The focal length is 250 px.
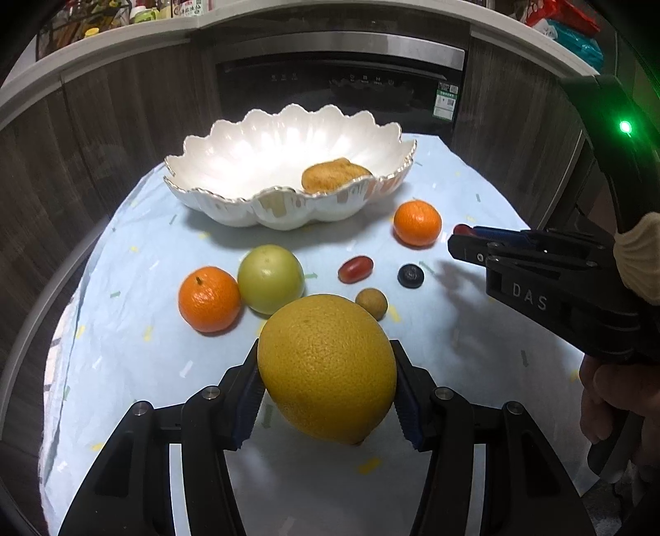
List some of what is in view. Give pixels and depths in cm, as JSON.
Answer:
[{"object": "light blue cloth", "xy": [136, 358], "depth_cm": 14.5}, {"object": "green fruit", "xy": [270, 278], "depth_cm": 15.7}, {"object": "small red tomato", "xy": [355, 268], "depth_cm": 19.4}, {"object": "blueberry", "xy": [410, 275], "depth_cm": 19.3}, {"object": "small brown fruit", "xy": [372, 303], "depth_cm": 16.7}, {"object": "big yellow lemon", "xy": [326, 373], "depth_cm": 7.5}]

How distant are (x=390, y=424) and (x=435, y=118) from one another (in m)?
0.56

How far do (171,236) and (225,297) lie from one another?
0.14 metres

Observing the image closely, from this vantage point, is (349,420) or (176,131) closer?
(349,420)

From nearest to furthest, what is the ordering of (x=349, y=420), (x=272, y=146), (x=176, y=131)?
(x=349, y=420) < (x=272, y=146) < (x=176, y=131)

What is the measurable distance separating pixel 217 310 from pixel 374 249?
142 millimetres

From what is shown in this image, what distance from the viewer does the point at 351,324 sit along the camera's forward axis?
8.6 cm

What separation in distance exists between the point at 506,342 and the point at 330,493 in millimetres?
164

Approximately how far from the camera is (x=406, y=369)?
9.1 cm

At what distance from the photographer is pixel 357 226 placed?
0.24 metres

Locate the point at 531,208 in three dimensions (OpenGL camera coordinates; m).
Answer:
(0.523, 0.182, -0.471)

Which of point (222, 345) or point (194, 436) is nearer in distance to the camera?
point (194, 436)

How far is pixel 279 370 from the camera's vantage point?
0.08 m

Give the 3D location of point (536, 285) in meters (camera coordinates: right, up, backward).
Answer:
(0.080, -0.002, -0.072)

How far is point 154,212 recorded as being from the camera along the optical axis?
0.854 ft

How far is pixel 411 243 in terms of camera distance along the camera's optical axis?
22.0 centimetres

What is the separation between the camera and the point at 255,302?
0.16m

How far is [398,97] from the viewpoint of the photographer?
41.6cm
